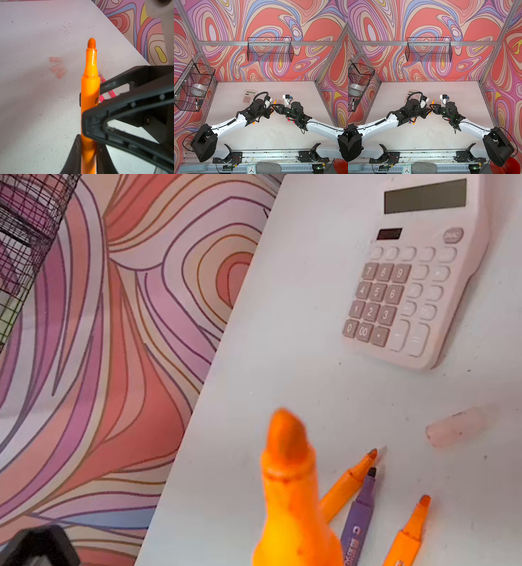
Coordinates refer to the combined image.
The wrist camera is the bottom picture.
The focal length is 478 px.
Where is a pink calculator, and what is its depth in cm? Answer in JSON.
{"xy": [419, 263], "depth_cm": 37.8}
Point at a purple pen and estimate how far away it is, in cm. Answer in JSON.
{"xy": [356, 530], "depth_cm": 33.6}
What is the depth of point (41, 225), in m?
0.630
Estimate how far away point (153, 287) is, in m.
0.727
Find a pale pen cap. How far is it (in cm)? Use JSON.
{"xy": [459, 426], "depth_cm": 30.3}
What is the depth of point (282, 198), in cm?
75.0
